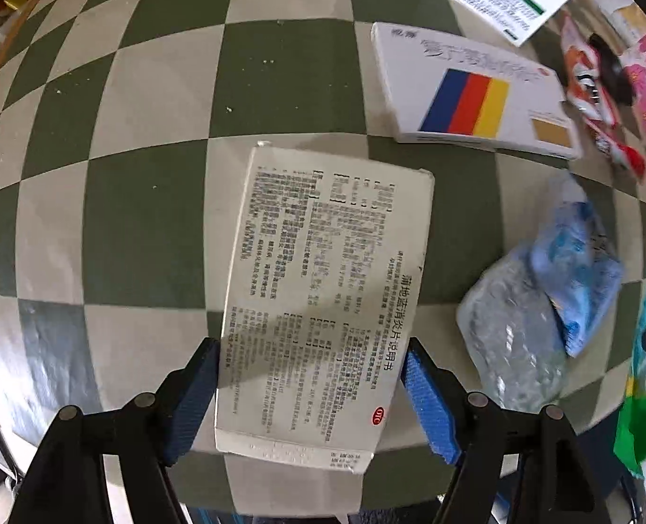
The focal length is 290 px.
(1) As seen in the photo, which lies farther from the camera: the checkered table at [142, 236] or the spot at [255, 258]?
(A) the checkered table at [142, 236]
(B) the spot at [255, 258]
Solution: A
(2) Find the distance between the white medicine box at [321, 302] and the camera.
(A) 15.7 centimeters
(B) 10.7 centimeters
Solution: B
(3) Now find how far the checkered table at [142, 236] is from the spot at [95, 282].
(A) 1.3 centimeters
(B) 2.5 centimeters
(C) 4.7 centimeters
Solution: C
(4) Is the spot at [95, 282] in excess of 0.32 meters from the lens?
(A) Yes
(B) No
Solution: B
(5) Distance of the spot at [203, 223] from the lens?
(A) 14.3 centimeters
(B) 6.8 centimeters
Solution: A
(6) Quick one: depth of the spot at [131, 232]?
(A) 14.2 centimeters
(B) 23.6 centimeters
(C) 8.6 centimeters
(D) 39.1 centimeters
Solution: A
